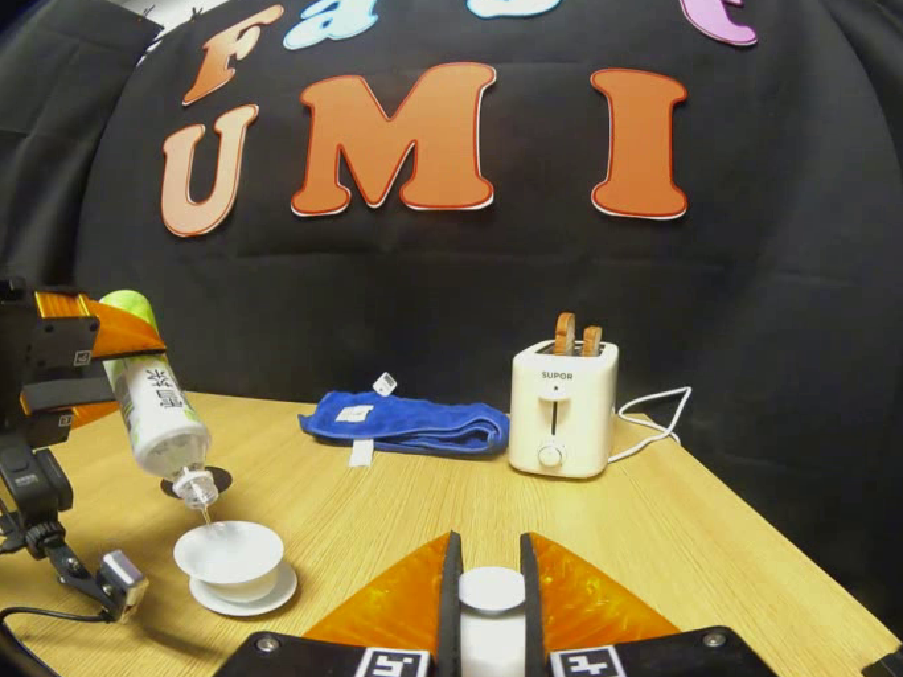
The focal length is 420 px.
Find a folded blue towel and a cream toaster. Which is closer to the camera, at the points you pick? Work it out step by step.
Folded blue towel: pixel (407, 422), depth ~ 63.0 cm
Cream toaster: pixel (563, 409), depth ~ 47.4 cm
Compare the depths: 47.4 < 63.0
Closer to the camera: cream toaster
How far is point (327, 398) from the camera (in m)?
0.747
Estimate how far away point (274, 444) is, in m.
0.581
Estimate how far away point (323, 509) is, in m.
0.404
